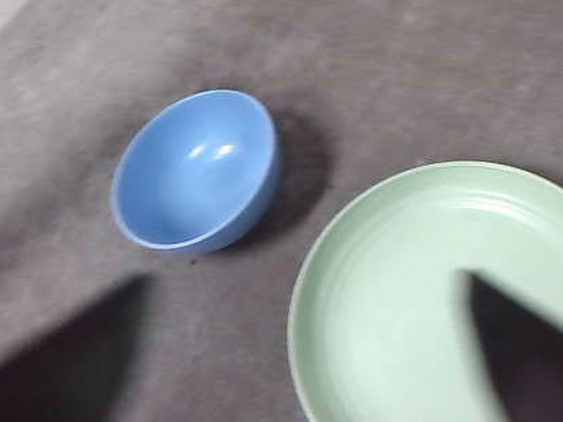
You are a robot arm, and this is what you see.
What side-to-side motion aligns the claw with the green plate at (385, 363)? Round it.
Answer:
5 centimetres to the right.
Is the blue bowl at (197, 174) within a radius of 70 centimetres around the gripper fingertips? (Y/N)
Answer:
Y.
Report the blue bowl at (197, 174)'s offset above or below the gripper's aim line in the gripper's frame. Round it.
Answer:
14 centimetres down.
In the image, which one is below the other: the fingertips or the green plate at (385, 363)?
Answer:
The green plate at (385, 363).
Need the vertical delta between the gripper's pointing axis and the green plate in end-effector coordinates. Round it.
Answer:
19 centimetres down.
